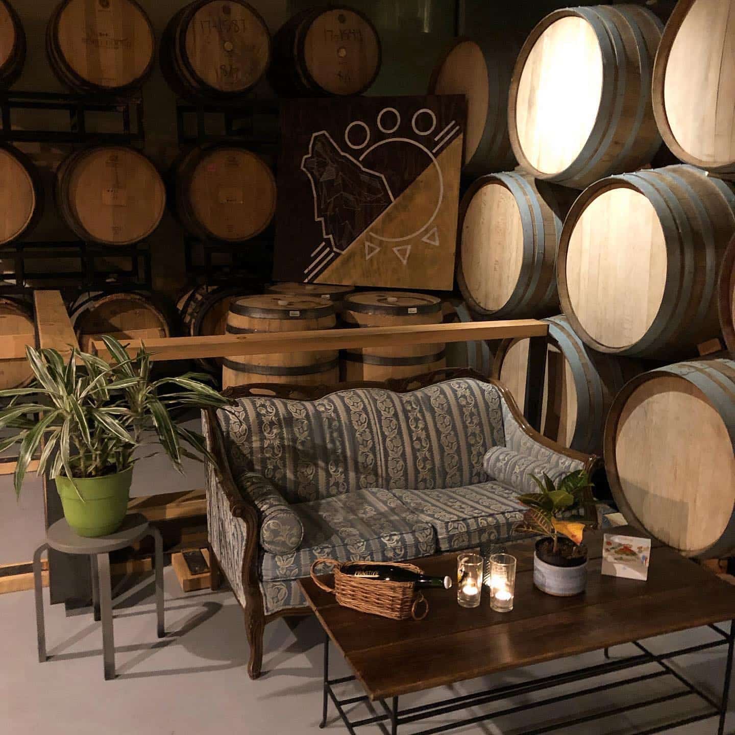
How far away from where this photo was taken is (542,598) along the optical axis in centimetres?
216

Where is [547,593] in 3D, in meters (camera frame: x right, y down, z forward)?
(0.49, 0.61, 2.18)

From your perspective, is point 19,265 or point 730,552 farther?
point 19,265

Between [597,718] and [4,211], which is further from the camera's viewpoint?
[4,211]

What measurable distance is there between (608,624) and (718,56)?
72.8 inches

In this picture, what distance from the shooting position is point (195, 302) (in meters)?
5.05

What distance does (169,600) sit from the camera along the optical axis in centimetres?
296

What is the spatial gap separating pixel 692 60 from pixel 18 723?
2.96 m

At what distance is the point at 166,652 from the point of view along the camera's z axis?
262 centimetres

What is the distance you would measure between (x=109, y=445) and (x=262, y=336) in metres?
0.83

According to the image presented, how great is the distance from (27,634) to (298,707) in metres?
1.02

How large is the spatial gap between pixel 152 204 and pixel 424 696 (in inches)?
133

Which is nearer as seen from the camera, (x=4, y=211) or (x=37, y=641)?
(x=37, y=641)

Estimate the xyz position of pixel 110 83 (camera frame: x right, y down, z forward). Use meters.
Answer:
(-1.45, -1.60, 4.55)

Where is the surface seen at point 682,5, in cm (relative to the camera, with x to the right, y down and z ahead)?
(107, -123, 274)

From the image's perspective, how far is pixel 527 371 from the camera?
3744 mm

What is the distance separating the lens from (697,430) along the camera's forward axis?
9.00ft

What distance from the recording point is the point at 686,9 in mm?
2740

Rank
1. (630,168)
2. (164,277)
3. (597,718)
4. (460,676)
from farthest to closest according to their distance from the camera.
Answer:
(164,277), (630,168), (597,718), (460,676)

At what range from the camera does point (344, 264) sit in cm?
466

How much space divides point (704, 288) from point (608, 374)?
0.66 meters

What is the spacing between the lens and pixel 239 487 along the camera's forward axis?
109 inches

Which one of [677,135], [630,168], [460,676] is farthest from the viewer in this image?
[630,168]
